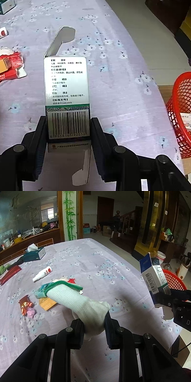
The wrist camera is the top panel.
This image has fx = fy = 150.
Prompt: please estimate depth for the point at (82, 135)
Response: 11.0 centimeters

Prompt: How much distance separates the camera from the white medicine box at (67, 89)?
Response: 11.1 centimeters

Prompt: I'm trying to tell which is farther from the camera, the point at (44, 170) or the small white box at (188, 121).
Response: the small white box at (188, 121)

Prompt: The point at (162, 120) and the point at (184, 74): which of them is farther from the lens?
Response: the point at (184, 74)

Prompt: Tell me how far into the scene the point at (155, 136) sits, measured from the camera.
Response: 23.8 centimeters

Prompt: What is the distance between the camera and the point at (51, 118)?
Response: 10.5 centimeters

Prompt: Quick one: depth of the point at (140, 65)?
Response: 33.2 centimeters

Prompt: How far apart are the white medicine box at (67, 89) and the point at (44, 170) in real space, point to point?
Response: 15.0 centimeters

